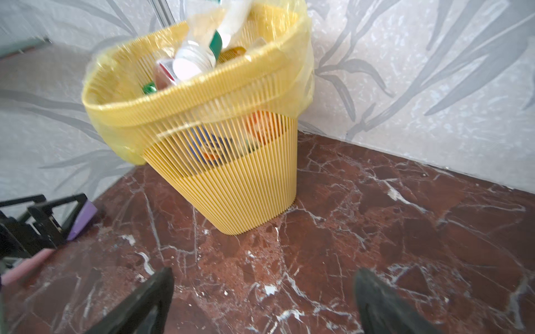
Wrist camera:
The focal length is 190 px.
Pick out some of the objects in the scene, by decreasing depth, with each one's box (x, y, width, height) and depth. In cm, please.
1. yellow plastic trash bin: [82, 0, 232, 234]; 19.9 cm
2. plastic bottle: [172, 31, 50, 50]; 19.9 cm

